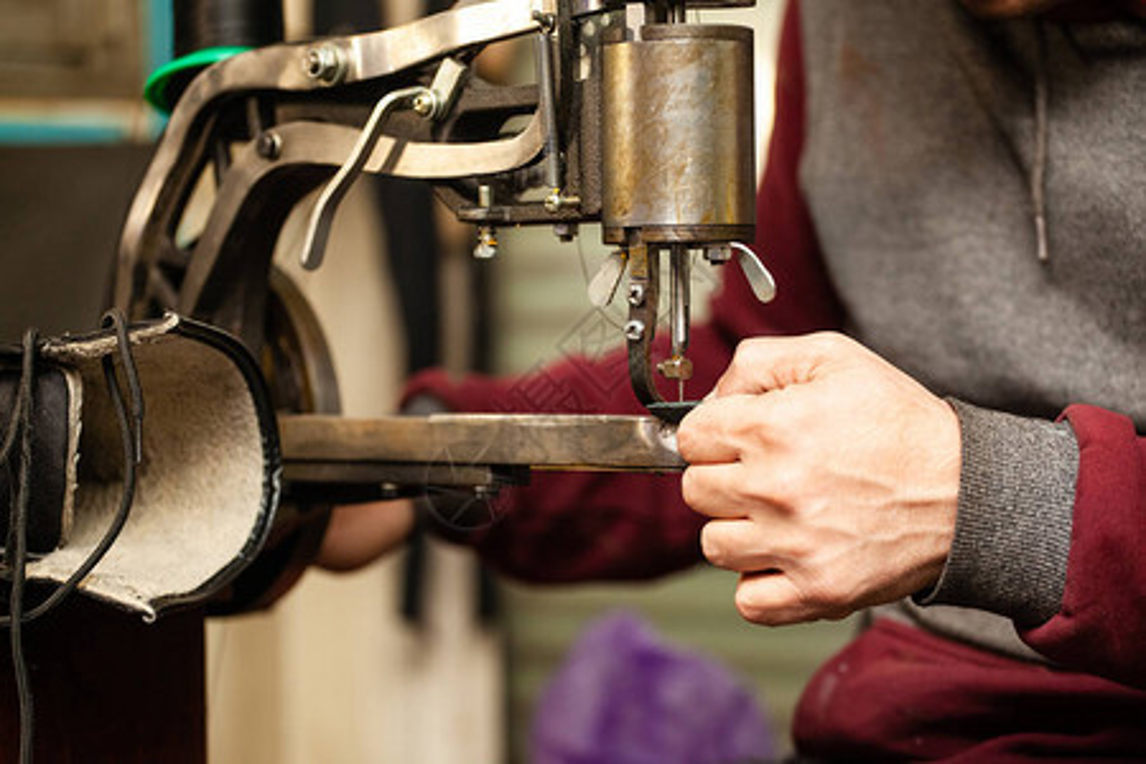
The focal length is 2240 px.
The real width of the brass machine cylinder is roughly 0.053 metres.
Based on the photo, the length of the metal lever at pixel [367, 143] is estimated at 0.094 metres.
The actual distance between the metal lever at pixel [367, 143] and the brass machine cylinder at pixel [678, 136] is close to 0.140 metres.
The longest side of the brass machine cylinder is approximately 0.076 metres.
